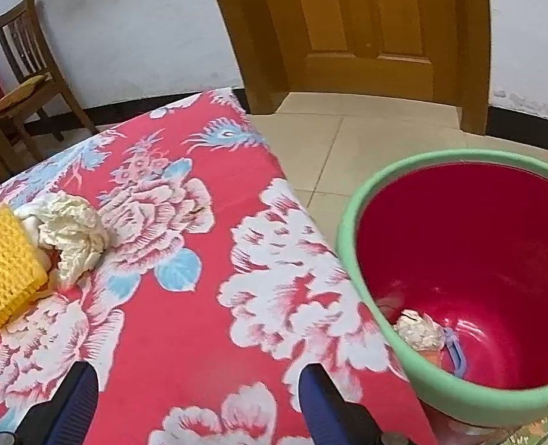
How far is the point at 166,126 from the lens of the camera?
1.359 feet

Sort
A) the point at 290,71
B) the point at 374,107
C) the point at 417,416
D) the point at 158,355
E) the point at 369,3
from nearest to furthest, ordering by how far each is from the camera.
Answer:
the point at 417,416
the point at 158,355
the point at 369,3
the point at 374,107
the point at 290,71

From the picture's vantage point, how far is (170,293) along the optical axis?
0.739ft

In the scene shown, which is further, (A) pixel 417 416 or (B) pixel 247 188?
(B) pixel 247 188

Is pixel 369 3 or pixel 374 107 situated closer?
pixel 369 3

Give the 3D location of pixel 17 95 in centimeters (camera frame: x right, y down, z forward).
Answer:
(-122.8, -69.9, 143.2)

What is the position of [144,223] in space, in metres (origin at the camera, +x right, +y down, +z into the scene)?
(-0.104, 0.000, 0.285)

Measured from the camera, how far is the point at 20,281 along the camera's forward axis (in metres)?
0.221

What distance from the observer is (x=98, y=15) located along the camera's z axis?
139.8cm

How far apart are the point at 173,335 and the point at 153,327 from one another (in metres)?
0.016

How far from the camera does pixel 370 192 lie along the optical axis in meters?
0.302

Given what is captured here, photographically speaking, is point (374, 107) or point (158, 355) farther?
point (374, 107)

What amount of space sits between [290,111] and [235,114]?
120.5 cm

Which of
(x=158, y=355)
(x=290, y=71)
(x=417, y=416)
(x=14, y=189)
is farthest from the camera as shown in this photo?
(x=290, y=71)

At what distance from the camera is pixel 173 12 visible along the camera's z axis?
1.331 metres

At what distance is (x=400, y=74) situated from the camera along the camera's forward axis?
141.5 centimetres

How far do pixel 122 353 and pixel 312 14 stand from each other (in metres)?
1.539

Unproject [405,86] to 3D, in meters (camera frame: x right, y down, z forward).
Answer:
(0.584, -0.591, 1.446)

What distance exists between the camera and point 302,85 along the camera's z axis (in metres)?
1.624

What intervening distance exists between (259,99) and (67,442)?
1566 mm

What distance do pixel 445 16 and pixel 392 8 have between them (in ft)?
0.702

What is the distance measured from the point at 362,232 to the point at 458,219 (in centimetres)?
13.9

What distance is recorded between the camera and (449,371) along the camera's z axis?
0.398 m
